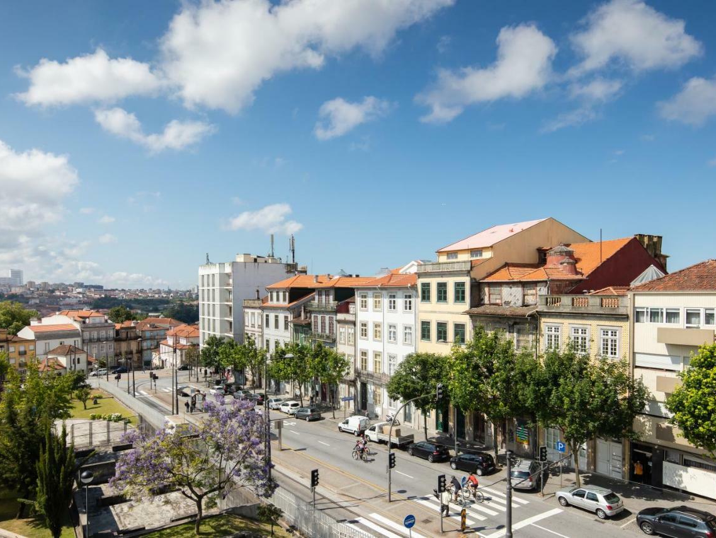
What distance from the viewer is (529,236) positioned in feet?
151

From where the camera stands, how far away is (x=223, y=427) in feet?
84.6

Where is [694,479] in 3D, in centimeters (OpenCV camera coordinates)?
(1931, 1206, 3051)

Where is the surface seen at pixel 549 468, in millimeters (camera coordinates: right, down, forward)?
(12925, 13499, 35725)

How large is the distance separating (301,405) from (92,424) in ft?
66.5

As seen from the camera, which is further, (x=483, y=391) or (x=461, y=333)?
(x=461, y=333)

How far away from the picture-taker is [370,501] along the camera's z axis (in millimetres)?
31165

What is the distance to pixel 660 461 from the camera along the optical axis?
105 feet

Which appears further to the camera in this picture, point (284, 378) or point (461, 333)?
point (284, 378)

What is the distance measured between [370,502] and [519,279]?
19.6m

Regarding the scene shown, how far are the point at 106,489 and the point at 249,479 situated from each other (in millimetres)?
13557

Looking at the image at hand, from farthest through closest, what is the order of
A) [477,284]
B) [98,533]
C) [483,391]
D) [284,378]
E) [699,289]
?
[284,378] → [477,284] → [483,391] → [699,289] → [98,533]

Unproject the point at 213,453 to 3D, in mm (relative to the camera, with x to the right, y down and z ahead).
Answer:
(-7113, 9078, 25829)

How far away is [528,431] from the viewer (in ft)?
127

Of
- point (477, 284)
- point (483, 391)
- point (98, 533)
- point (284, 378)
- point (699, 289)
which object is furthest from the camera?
point (284, 378)

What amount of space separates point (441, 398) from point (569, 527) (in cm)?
1572

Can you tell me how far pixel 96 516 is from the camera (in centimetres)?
2866

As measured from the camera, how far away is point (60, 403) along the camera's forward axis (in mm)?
41797

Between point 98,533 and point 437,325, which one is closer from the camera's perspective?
point 98,533

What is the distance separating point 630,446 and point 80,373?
6186 cm

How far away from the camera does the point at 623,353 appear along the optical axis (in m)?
32.8

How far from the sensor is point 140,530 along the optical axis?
25.8m

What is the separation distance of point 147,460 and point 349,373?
33.6 metres
